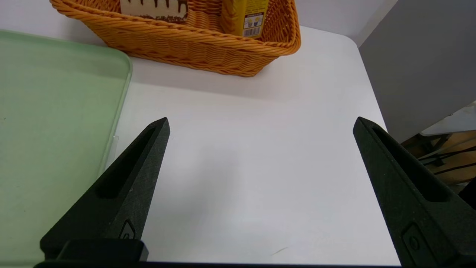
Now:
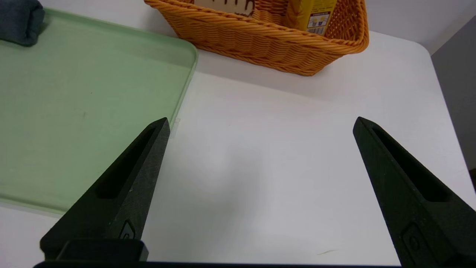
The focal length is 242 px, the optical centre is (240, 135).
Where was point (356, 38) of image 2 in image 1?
[289, 39]
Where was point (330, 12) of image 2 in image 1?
[264, 13]
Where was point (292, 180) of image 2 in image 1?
[242, 185]
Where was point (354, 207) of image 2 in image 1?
[303, 201]
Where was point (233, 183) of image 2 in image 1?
[183, 197]
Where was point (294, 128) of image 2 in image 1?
[240, 132]
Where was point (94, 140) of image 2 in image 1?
[15, 175]
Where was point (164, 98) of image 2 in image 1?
[97, 116]
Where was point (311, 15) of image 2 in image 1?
[245, 16]
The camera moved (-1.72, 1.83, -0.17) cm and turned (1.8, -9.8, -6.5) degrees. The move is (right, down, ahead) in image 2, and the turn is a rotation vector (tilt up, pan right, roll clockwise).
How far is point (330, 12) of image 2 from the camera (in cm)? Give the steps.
In image 1: (264, 13)
Lens distortion: small
With the camera's turn undone = (264, 13) rotated by (-1.8, 9.8, 6.5) degrees = (320, 24)
Parallax in y = 24 - 12 = 12 px
Pixels from centre = 24 - 135 = -111 px
Depth = (focal length * move down - pixels from centre * move ahead) / parallax = (242 * 1.83 - (-111) * (-0.17)) / 12 = (442.86 - 18.87) / 12 = 423.99 / 12 = 35.3 cm
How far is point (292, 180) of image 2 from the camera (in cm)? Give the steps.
In image 1: (242, 185)
Lens distortion: small
With the camera's turn undone = (242, 185) rotated by (-1.8, 9.8, 6.5) degrees = (278, 196)
Parallax in y = 196 - 180 = 16 px
Pixels from centre = 196 - 135 = 61 px
Depth = (focal length * move down - pixels from centre * move ahead) / parallax = (242 * 1.83 - 61 * (-0.17)) / 16 = (442.86 - (-10.37)) / 16 = 453.23 / 16 = 28.3 cm
